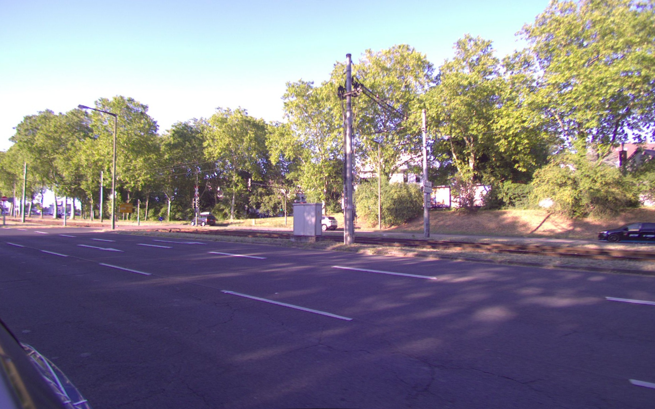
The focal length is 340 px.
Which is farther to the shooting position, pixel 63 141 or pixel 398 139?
pixel 63 141

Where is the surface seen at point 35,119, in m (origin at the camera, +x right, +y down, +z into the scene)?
(-57.47, -16.32, 68.13)

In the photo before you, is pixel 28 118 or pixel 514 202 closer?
pixel 514 202

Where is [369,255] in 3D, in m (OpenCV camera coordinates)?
(1.79, 1.91, 12.84)

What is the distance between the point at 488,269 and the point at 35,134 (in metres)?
85.0

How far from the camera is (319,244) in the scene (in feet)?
49.9

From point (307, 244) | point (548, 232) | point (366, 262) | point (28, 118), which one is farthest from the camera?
point (28, 118)

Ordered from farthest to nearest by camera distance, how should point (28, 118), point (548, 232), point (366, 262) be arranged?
1. point (28, 118)
2. point (548, 232)
3. point (366, 262)

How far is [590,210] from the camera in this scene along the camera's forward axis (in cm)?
2875

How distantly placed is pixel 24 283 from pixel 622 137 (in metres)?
44.2

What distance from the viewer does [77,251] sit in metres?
14.9

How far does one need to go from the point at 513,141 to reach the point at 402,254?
31485mm

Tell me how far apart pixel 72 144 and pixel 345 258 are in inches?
2698

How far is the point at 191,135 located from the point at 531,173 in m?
55.4

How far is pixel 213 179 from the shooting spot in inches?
2978

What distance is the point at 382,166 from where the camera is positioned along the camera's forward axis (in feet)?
141

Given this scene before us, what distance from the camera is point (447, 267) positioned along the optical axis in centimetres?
993

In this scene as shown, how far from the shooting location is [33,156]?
61.7 m

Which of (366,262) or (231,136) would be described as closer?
(366,262)

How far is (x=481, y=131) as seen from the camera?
106 feet

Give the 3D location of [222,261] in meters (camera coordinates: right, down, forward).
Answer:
(-3.36, 1.90, 11.45)

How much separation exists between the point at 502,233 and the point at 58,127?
2933 inches

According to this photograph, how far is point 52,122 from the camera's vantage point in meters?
64.8
